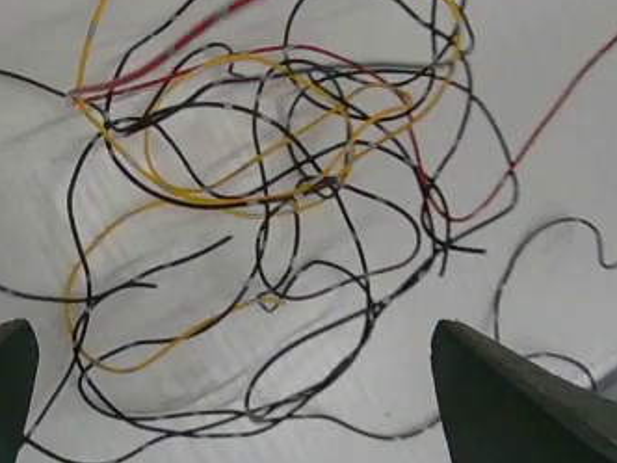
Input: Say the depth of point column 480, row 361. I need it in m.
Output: Approx. 0.122 meters
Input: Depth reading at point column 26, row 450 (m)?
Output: Approx. 0.231 meters
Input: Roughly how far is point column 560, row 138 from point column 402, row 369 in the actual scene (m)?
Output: Approx. 0.121 meters
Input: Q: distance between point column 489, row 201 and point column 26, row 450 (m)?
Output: Approx. 0.203 meters
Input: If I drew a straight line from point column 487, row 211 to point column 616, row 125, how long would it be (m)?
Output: Approx. 0.077 meters
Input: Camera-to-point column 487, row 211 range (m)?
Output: Approx. 0.304 meters
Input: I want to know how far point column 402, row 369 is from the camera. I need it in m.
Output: Approx. 0.288 meters
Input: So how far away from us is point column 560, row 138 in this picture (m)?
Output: Approx. 0.318 meters
